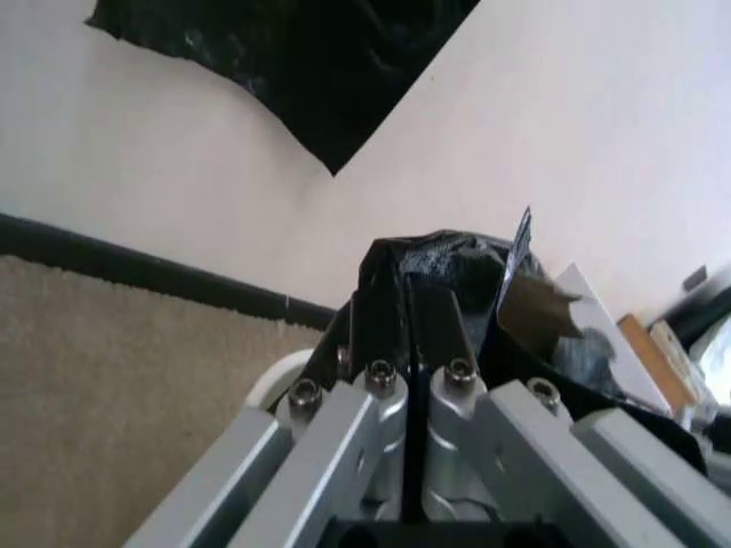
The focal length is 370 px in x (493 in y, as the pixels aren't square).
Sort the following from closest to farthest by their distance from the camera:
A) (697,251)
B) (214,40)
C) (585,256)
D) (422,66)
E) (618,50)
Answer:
(214,40), (422,66), (618,50), (585,256), (697,251)

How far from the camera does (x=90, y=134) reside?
1.348ft

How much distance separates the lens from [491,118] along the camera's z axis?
0.617 meters

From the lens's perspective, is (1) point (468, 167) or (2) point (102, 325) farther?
(1) point (468, 167)

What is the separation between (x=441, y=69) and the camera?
0.524 meters

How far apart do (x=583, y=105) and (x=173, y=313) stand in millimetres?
768

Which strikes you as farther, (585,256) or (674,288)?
(674,288)

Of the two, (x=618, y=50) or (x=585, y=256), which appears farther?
(x=585, y=256)

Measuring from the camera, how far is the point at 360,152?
0.563 metres

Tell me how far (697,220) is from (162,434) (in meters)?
1.596

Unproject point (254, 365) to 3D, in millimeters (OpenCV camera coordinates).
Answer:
(-192, 117, 645)

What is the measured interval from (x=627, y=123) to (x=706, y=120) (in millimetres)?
273

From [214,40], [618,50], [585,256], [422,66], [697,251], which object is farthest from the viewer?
[697,251]

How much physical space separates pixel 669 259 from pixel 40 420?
1790 millimetres

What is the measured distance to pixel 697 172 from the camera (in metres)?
1.011

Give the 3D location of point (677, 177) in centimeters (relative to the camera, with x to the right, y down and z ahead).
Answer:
(84.8, -20.2, 99.0)

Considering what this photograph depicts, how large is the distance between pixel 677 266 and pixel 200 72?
5.778ft

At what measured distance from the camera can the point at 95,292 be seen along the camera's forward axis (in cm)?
51.2

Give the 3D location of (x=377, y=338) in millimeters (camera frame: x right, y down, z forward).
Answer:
(4, 13, 106)

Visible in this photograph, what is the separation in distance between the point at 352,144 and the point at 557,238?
2.283 feet

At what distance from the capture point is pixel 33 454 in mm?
392

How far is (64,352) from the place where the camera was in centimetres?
45.4

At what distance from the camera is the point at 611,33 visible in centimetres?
59.6
